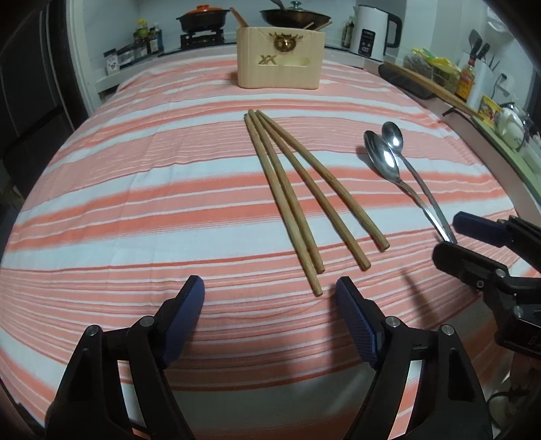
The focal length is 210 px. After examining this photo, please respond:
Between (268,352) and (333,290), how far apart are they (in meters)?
0.053

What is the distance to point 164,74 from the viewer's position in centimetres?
45.2

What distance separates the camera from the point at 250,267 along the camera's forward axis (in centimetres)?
12.8

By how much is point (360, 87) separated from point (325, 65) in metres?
0.237

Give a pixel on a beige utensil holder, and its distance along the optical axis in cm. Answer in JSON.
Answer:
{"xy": [277, 67], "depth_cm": 29.8}

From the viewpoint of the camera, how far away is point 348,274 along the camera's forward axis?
0.126 meters

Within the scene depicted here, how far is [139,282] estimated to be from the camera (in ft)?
0.382

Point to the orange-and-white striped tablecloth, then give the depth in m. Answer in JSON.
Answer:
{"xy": [135, 202], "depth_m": 0.157}

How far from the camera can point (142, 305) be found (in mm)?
108

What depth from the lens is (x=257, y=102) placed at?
280 millimetres

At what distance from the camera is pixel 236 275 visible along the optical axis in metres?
0.125

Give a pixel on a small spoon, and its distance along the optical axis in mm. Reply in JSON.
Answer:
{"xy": [394, 135], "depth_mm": 214}

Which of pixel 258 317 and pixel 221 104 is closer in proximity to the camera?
pixel 258 317

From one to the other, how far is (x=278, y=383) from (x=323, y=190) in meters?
0.144

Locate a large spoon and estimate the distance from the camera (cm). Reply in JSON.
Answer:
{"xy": [382, 158], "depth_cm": 18.1}

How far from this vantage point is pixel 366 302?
8.6cm

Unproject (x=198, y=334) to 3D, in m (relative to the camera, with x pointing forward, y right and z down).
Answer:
(0.101, -0.039, 0.062)

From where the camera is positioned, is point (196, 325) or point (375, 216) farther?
point (375, 216)

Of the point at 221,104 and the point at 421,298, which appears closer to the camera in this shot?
the point at 421,298

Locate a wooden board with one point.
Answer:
(433, 84)

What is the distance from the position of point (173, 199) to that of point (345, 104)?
1.023 feet

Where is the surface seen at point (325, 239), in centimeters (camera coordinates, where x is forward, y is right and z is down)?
(14.1, 3.9, 1.1)
